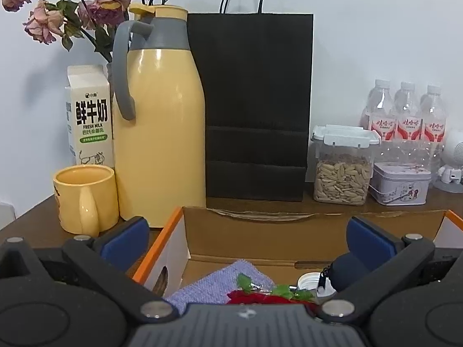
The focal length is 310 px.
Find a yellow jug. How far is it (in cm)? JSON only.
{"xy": [159, 122], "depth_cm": 39.5}
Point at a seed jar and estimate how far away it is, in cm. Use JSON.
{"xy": [342, 168], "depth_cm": 51.4}
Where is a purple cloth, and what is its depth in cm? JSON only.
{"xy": [217, 282], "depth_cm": 23.1}
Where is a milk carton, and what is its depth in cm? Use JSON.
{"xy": [89, 118], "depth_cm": 48.1}
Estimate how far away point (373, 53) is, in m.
0.597
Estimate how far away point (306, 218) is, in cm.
33.1
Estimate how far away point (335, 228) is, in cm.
33.2
